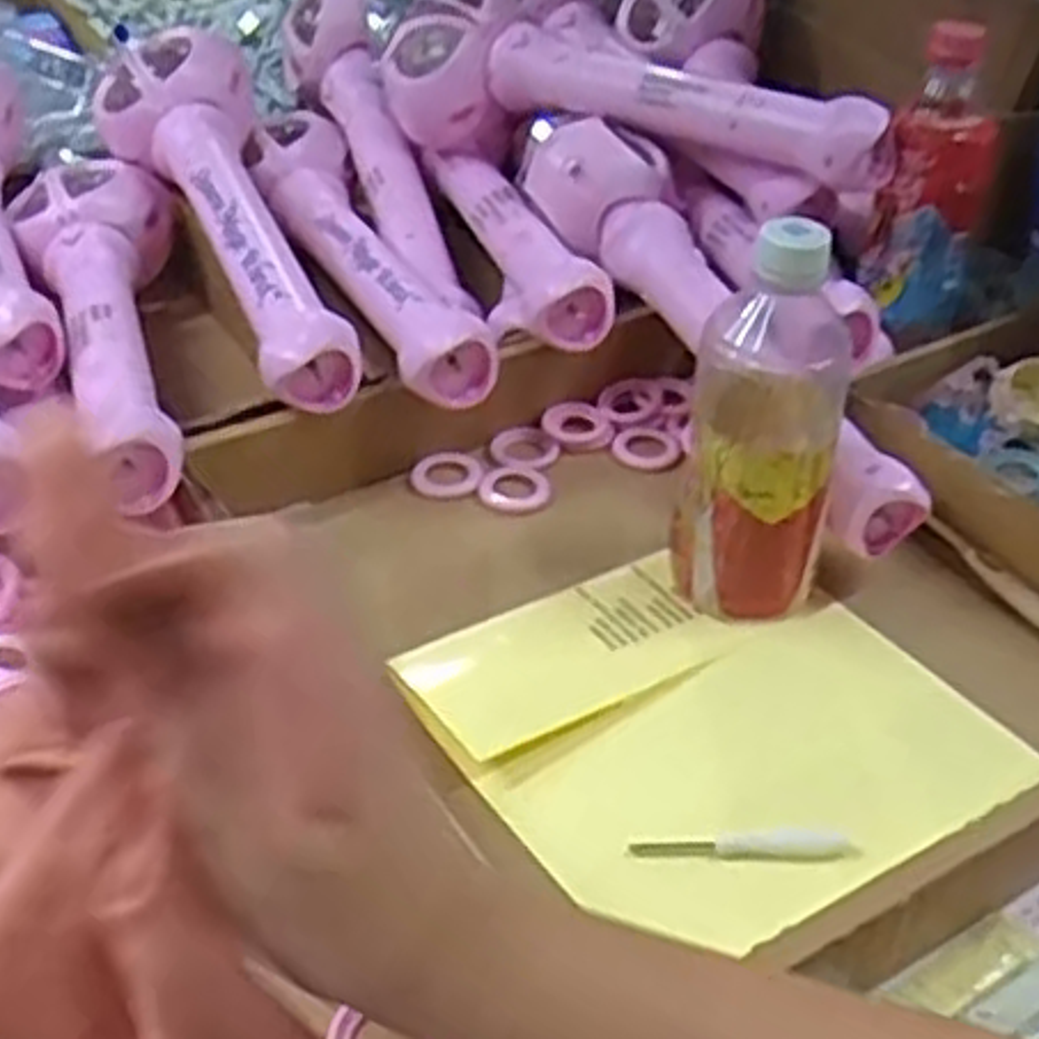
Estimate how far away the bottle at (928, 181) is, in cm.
74.6
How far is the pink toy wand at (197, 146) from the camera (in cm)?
73.5
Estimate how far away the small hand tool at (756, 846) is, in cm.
51.6
